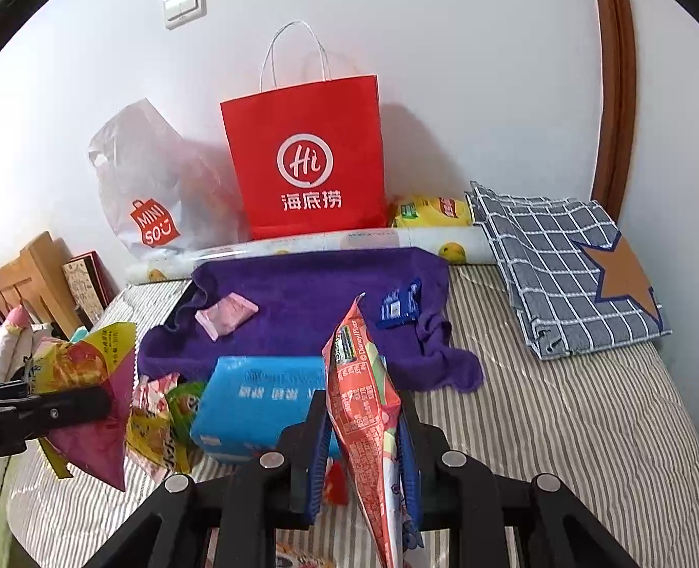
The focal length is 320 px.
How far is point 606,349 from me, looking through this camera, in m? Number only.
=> 0.289
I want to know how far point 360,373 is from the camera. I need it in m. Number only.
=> 0.110
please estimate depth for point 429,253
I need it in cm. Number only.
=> 41.7
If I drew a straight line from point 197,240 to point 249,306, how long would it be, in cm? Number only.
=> 19.3
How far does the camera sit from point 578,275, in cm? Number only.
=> 35.4
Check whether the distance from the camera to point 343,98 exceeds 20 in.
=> nope
